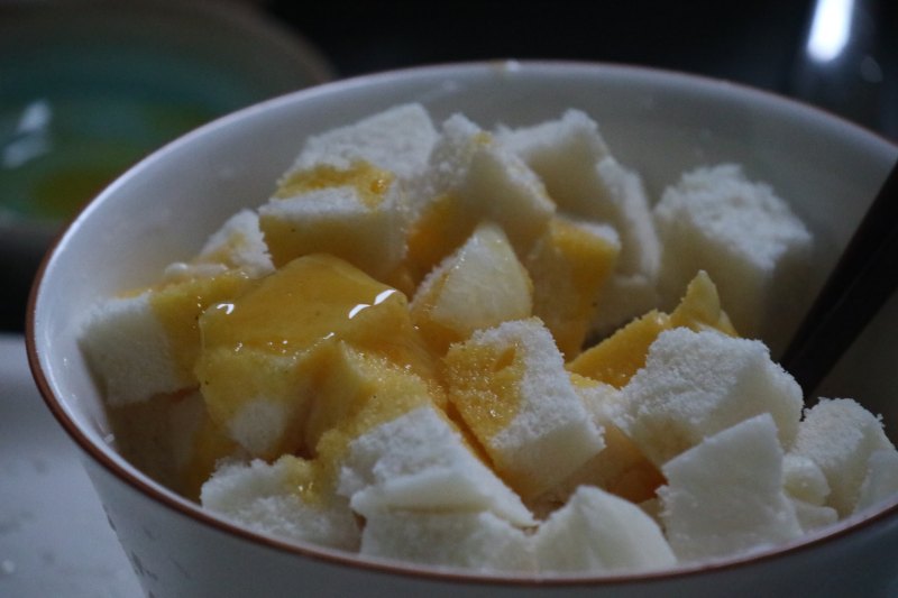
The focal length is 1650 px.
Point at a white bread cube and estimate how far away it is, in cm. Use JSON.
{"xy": [423, 471], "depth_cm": 21.5}
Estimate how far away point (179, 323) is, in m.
0.257
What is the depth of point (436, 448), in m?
0.217
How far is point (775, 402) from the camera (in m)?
0.232
